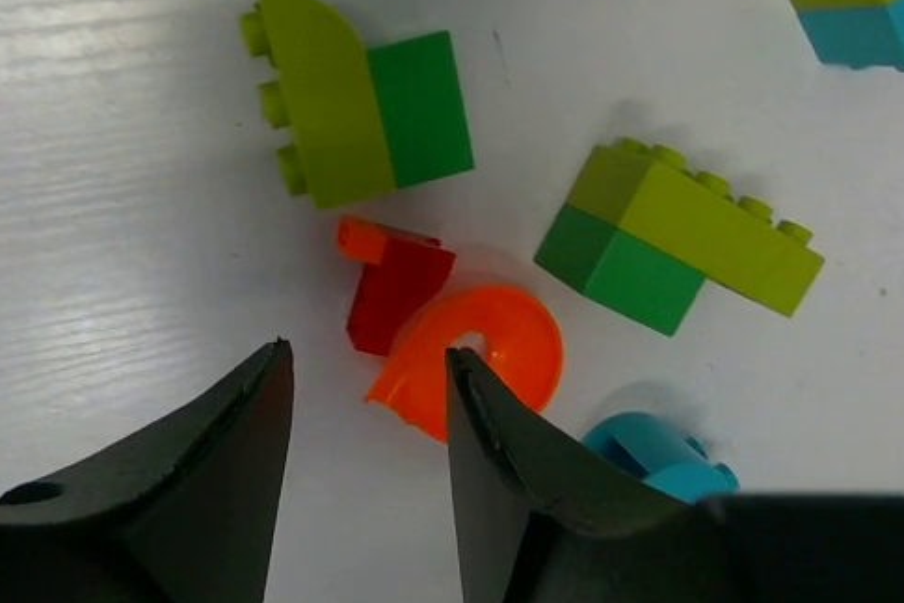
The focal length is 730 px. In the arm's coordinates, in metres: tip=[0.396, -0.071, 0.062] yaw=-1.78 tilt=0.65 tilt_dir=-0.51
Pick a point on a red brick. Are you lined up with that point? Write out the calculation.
Red brick: pixel (395, 289)
Spot straight below the gripper: (331, 285)
Error right in the picture ~ 0.015 m
Error up in the picture ~ 0.002 m
Picture right, in the arm's axes = (cos(yaw), sin(yaw)) = (cos(-1.78), sin(-1.78)) = (-0.208, -0.978)
Picture up, in the arm's axes = (-sin(yaw), cos(yaw)) = (0.978, -0.208)
Move = error right * picture right + error up * picture up = 0.015 * (-0.208, -0.978) + 0.002 * (0.978, -0.208) = (-0.001, -0.015) m
Goal = tip + move = (0.396, -0.071) + (-0.001, -0.015) = (0.395, -0.086) m
Distance to move = sqrt((-0.001)**2 + (-0.015)**2) = 0.015 m
Lined up (within 0.02 m)? 0.015 < 0.02, so yes
